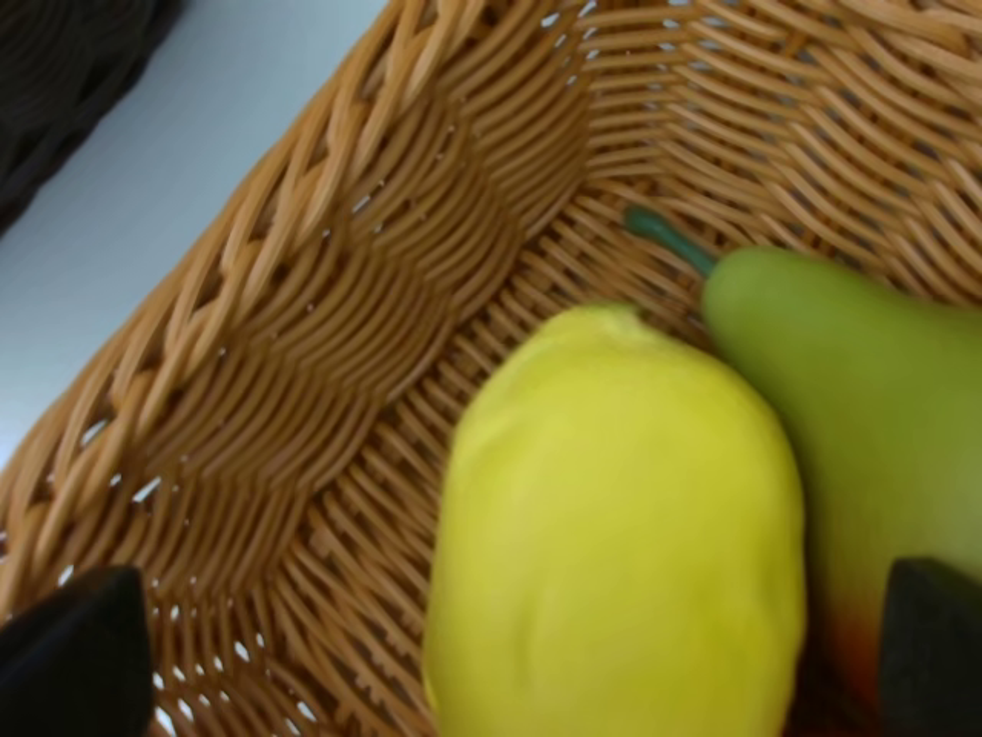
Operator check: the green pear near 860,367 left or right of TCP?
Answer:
For the green pear near 860,367, it's right.
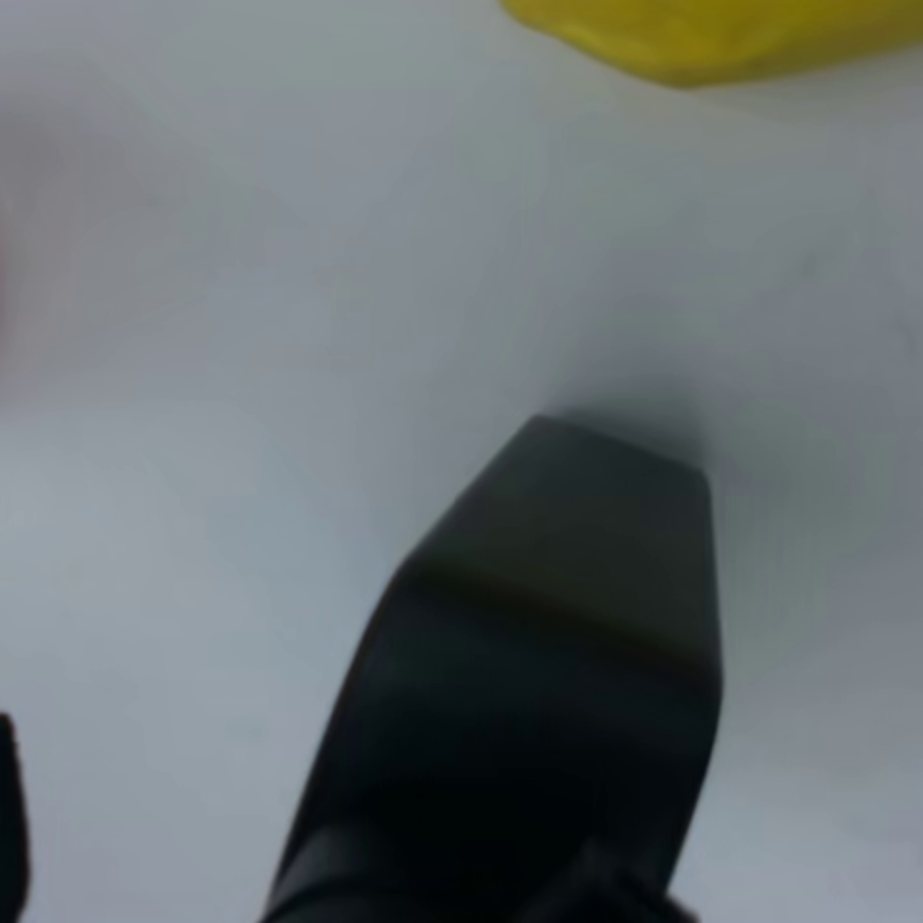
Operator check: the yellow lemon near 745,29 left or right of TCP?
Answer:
For the yellow lemon near 745,29, it's right.
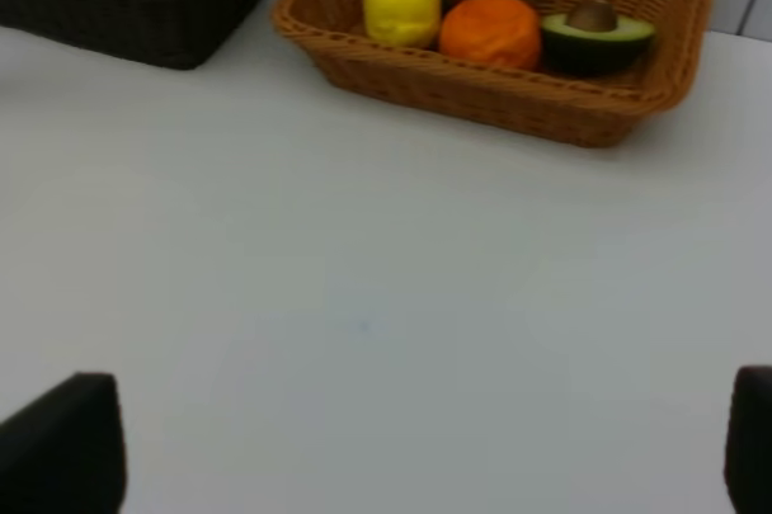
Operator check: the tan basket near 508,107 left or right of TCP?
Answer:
For the tan basket near 508,107, it's right.
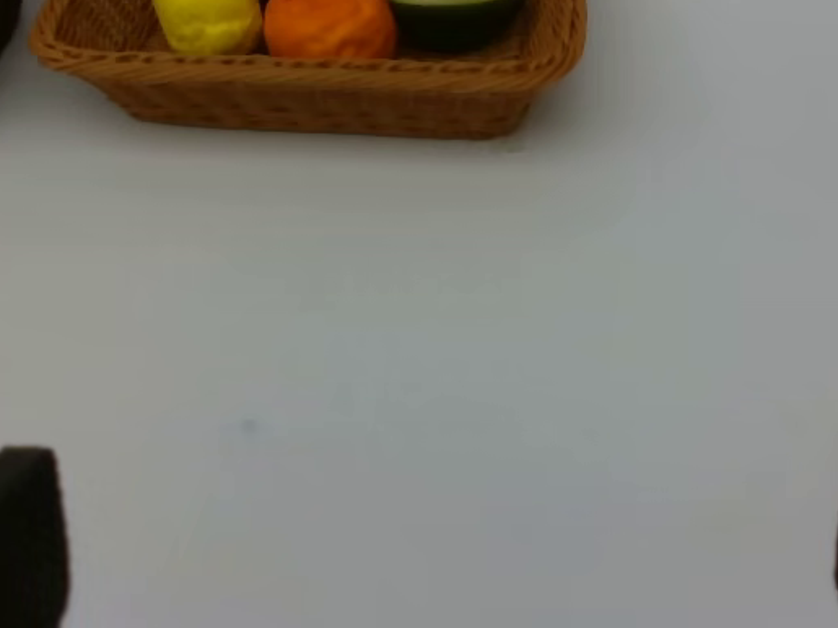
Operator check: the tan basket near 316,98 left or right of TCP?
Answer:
For the tan basket near 316,98, it's left.
